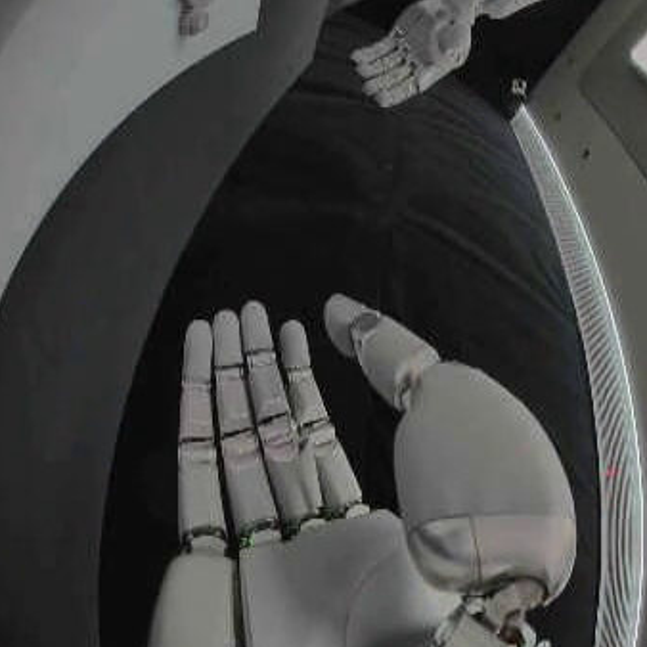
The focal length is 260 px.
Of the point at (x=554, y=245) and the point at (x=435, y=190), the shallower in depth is the point at (x=435, y=190).
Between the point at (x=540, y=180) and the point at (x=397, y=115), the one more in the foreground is the point at (x=397, y=115).
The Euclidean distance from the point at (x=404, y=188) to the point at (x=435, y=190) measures 0.188 metres.
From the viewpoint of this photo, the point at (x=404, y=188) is 1.042 metres away.
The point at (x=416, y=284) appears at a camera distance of 0.855 metres.
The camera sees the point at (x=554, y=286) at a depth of 1.134 metres.
